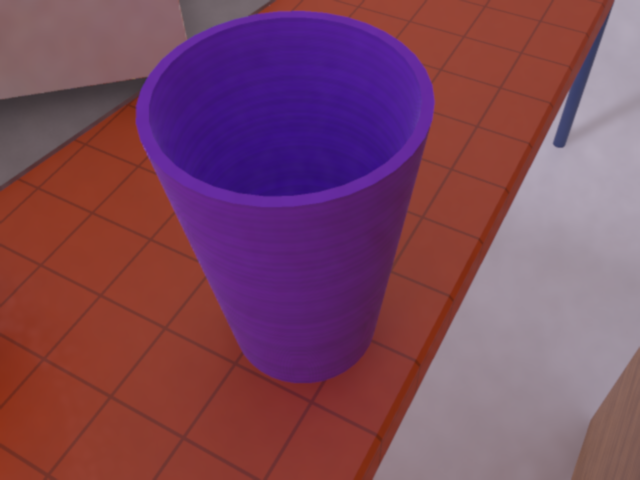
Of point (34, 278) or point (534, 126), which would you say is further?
point (534, 126)

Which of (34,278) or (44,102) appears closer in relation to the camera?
(34,278)

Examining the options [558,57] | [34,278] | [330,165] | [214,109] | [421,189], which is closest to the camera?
[214,109]

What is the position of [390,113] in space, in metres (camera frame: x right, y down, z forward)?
(0.020, -0.035, 0.189)

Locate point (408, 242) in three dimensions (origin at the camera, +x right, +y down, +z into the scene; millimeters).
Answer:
(35, 1, 267)

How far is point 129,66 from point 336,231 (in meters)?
0.192

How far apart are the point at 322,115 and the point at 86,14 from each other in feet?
0.445

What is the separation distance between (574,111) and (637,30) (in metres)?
0.524

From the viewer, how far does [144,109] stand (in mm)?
165

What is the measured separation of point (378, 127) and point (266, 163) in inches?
1.65

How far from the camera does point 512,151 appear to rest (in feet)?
0.972

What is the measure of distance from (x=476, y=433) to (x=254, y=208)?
1046mm

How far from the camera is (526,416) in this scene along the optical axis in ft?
3.674

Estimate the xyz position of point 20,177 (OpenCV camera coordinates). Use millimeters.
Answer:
(-130, -27, 296)

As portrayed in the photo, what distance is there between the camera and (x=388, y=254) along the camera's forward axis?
186mm

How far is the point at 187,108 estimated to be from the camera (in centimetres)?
18.7

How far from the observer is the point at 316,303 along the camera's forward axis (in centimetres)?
18.3

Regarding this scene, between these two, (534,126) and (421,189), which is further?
(534,126)

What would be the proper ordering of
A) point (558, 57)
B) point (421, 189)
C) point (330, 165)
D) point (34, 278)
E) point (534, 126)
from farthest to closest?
point (558, 57) → point (534, 126) → point (421, 189) → point (34, 278) → point (330, 165)

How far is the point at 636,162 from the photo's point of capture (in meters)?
1.471

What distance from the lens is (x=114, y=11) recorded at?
28.6cm

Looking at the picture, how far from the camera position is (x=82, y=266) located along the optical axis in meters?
0.264

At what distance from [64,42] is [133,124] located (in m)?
0.045
